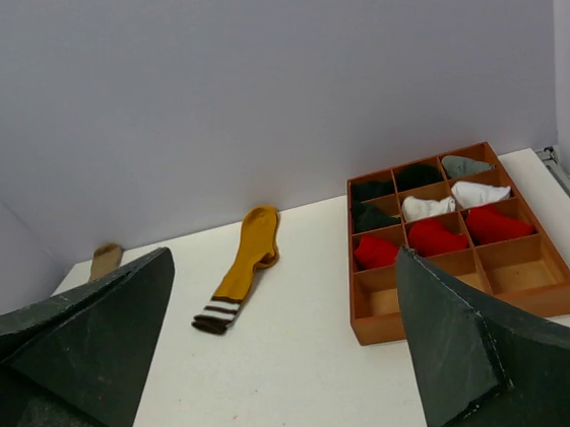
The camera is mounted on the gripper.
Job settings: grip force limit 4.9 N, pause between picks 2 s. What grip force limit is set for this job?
4.9 N
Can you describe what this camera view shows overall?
A white tabletop stands against a plain grey wall, with dark gripper fingers reaching in from the lower corners. On the right is a divided organizer with rolled or folded cloth items in many of its compartments. A mustard-yellow sock with striped detail lies loose on the table, and a brownish item sits near the left edge.
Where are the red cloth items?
The red cloth items are in compartments of the divided organizer, next to the white ones.
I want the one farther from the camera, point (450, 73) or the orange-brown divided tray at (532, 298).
point (450, 73)
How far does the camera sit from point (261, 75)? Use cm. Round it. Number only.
70
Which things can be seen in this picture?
A compartment organizer, folded cloth items in red, white and dark shades, a yellow sock, a brownish item, a white table, a grey wall and two dark gripper fingers.
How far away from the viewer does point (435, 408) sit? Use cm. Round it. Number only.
10
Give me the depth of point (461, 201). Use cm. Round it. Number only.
61
